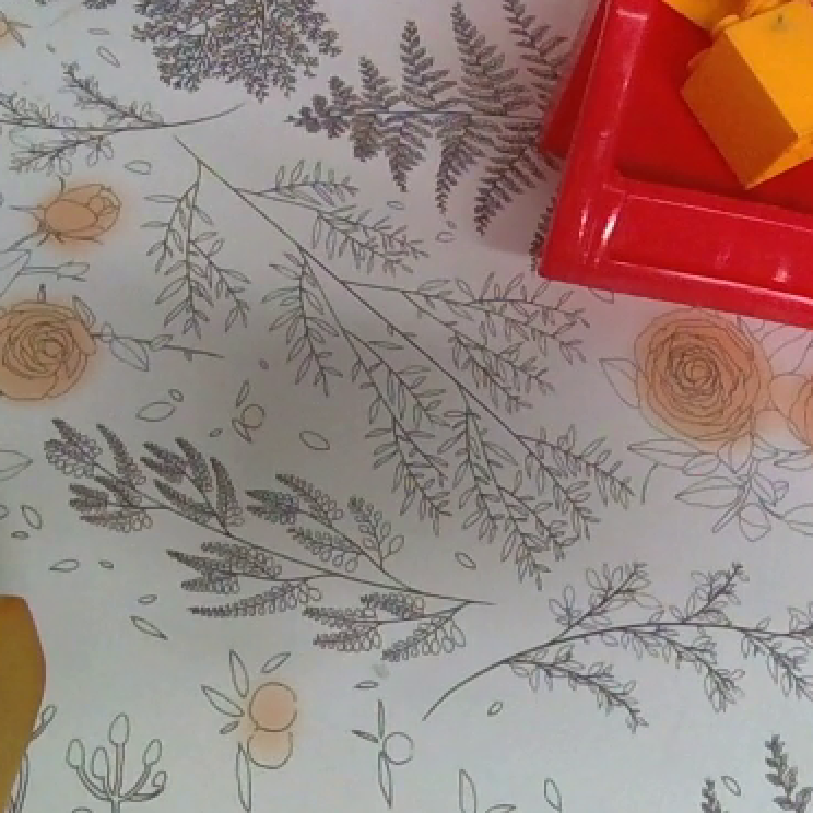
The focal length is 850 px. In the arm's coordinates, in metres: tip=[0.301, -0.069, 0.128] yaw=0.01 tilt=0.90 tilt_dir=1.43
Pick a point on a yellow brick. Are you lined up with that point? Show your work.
Yellow brick: at (776, 88)
Going straight down, the gripper lands at: (372, 674)
Offset right in the image ≈ 0.105 m
Offset up in the image ≈ 0.148 m
Image right, in the arm's axes = (cos(yaw), sin(yaw)) = (cos(0.01), sin(0.01)) = (1.000, 0.010)
Image up, in the arm's axes = (-sin(yaw), cos(yaw)) = (-0.010, 1.000)
Move = offset right * image right + offset up * image up = 0.105 * (1.000, 0.010) + 0.148 * (-0.010, 1.000) = (0.104, 0.149) m
New position = tip + move = (0.301, -0.069) + (0.104, 0.149) = (0.405, 0.080) m
Length of the move = sqrt(0.104^2 + 0.149^2) = 0.182 m
Lined up (within 0.02 m)? 0.182 >= 0.02, so no
